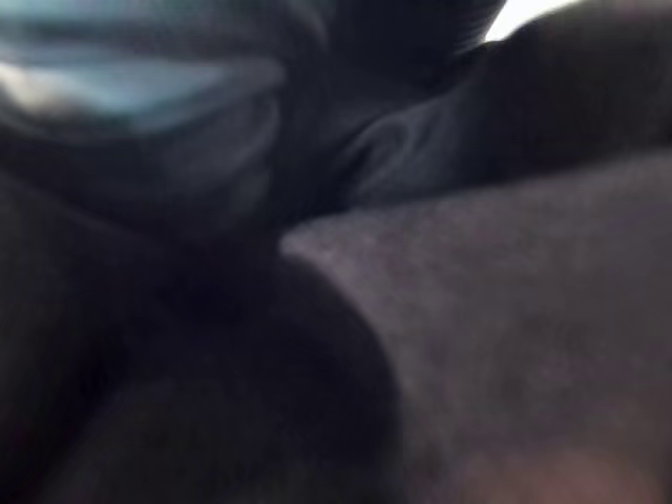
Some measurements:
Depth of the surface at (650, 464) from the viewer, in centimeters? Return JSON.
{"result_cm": 6.2}
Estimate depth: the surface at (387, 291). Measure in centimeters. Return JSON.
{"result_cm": 5.1}
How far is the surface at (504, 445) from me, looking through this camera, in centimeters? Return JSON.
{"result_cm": 3.7}
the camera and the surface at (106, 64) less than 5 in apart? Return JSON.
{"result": true}
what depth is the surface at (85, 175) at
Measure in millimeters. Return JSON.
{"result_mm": 69}
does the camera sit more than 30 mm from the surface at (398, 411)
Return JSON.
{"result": true}
